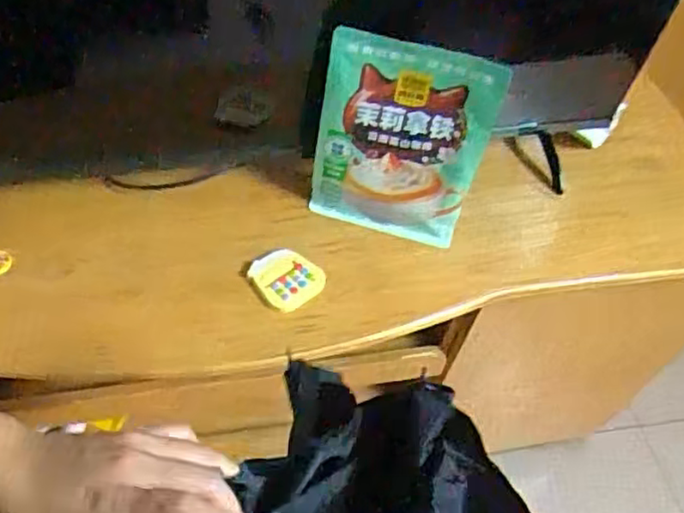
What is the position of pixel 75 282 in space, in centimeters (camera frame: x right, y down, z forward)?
(-32.3, 3.2, 80.0)

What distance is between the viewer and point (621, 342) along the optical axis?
3.520 ft

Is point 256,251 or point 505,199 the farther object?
point 505,199

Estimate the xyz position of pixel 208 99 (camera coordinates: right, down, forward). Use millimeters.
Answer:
(-168, -197, 839)

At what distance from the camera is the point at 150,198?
2.881 feet

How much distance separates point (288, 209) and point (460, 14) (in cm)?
32.1

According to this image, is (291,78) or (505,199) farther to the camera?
(505,199)

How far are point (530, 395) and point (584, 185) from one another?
14.91 inches

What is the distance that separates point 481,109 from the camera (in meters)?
0.770

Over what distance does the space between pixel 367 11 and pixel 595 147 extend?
47.6 centimetres

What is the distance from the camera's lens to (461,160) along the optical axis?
2.685ft

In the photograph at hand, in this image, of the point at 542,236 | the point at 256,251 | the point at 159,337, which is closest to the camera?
the point at 159,337

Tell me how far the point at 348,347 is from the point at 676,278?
474 mm

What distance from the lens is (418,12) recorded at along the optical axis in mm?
783

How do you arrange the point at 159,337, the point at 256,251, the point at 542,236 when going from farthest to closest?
the point at 542,236 → the point at 256,251 → the point at 159,337

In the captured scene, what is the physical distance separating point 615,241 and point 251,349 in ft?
1.728

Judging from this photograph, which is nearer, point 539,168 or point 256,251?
point 256,251

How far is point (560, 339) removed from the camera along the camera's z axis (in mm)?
1056

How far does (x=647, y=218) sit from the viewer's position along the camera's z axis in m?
0.982

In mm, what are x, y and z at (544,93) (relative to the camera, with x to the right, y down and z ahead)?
(268, -217, 915)

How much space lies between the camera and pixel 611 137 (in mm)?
1072

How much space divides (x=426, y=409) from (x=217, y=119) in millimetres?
524

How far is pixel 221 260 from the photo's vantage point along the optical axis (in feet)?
2.789
